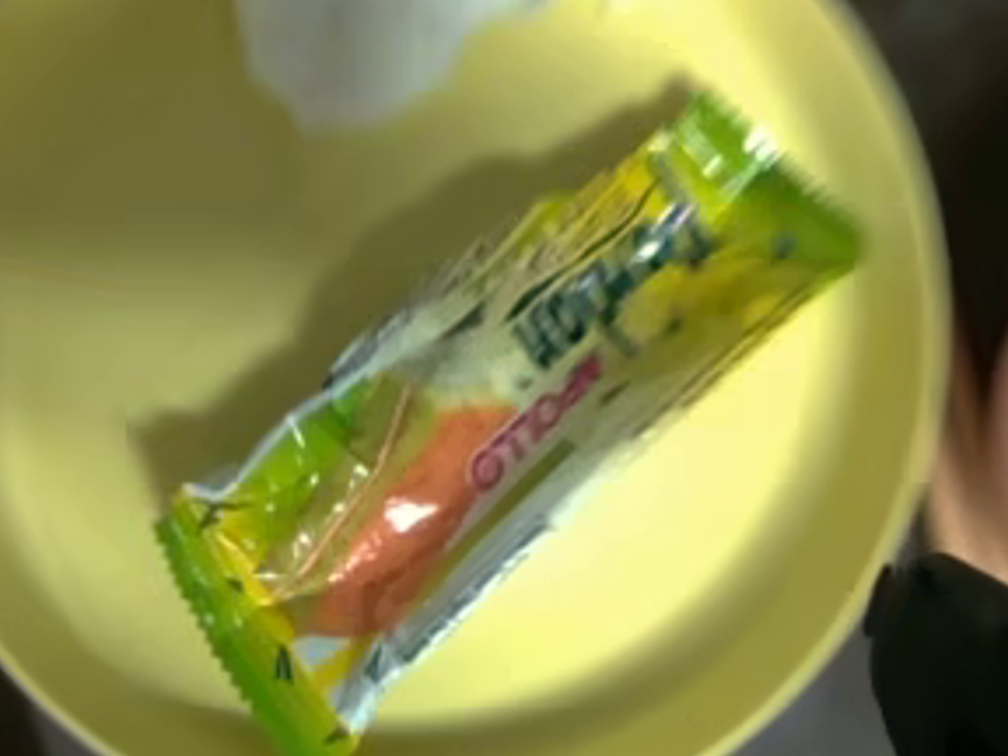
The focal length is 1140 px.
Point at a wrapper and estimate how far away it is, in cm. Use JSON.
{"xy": [337, 551], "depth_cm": 19.9}
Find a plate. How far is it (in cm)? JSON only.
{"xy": [145, 250], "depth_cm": 22.0}
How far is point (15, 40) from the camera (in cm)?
21.3
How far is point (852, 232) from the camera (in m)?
0.203
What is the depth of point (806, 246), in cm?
20.5
